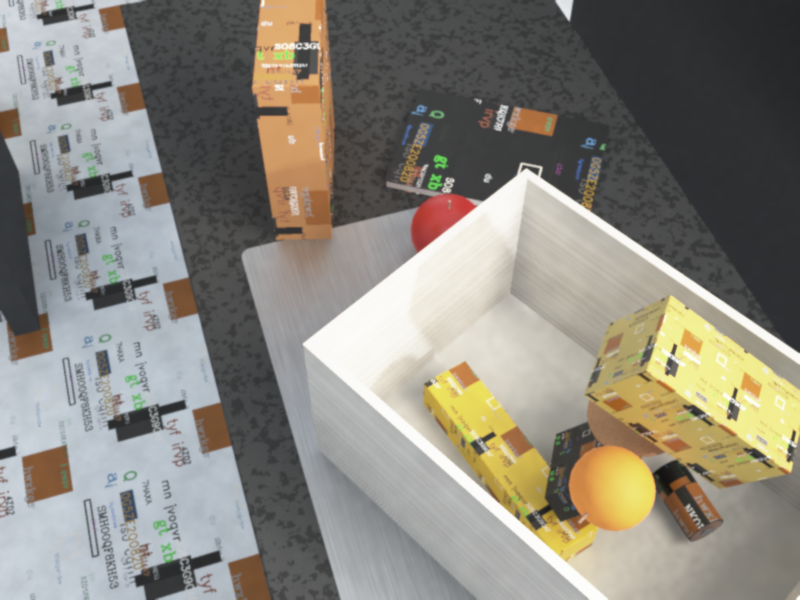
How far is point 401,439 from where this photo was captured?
0.716m

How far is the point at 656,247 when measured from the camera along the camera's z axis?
1.027 m

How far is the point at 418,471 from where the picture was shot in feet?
2.394

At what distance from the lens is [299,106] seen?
2.896 ft

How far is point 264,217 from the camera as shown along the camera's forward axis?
105.2 centimetres

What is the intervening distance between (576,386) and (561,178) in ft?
0.846

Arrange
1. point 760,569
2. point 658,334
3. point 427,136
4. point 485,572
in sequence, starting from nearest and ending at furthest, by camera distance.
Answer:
point 658,334 → point 485,572 → point 760,569 → point 427,136

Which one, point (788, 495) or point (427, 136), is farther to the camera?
point (427, 136)

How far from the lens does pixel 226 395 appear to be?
92.2cm

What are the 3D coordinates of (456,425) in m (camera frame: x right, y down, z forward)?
(0.049, 0.109, 0.857)

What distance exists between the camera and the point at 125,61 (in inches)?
102.74

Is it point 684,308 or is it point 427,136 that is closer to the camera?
point 684,308

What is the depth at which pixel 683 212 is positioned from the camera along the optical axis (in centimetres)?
105.6

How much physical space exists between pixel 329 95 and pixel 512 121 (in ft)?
0.715

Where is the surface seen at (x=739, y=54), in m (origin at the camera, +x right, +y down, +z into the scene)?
(0.389, -0.281, 1.131)

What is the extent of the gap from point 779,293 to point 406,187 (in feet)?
1.551

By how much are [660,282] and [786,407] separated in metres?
0.147

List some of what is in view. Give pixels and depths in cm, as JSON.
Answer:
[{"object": "battery", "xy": [686, 500], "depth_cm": 82.1}]
